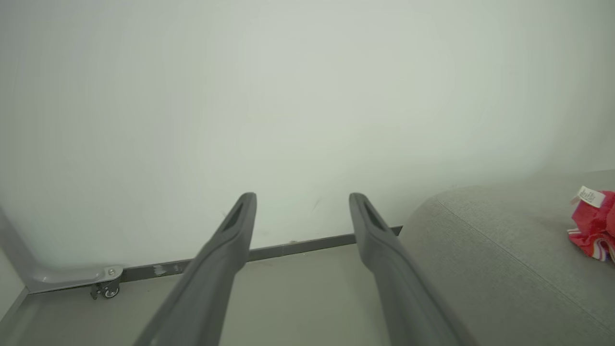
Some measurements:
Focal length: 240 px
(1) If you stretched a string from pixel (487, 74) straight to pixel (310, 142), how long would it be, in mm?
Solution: 602 mm
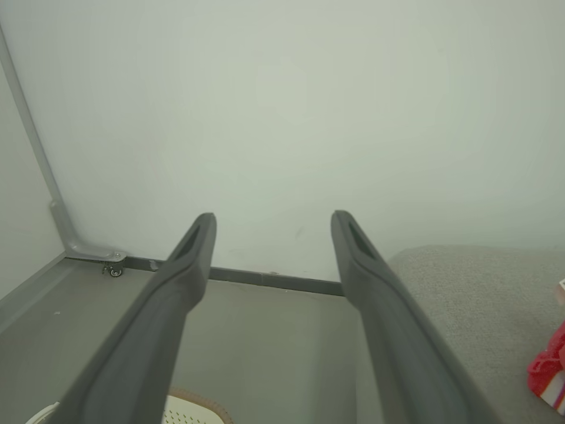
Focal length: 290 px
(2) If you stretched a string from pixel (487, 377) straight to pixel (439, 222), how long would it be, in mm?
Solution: 498 mm
